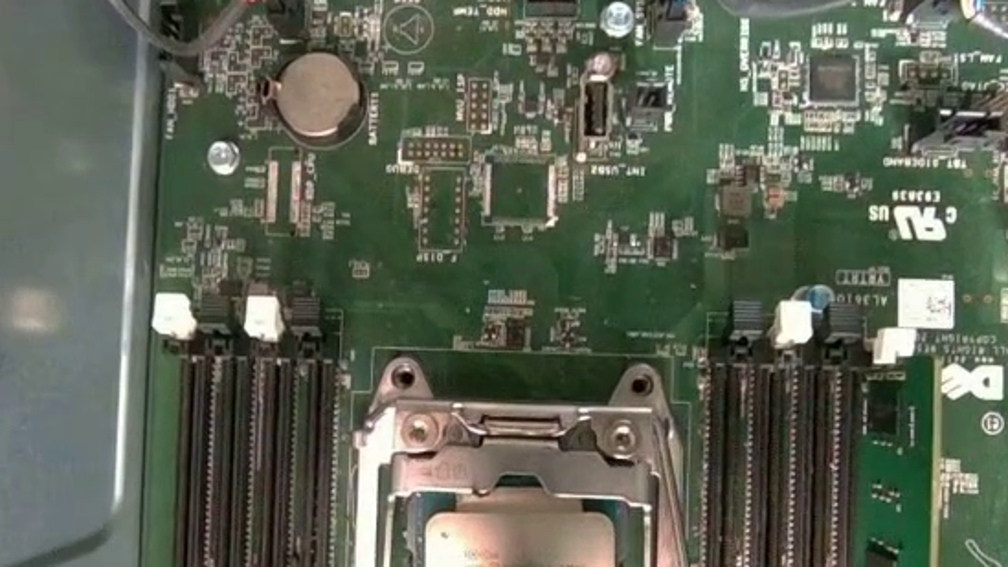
> Could you tell me the width of the small white label @ (x=922, y=300)? Use a full sentence.
For the small white label @ (x=922, y=300), the width is 0.5 in.
> Camera distance of the green board @ (x=458, y=237)? Use a full sentence.
The green board @ (x=458, y=237) appears at a camera distance of 6.9 in.
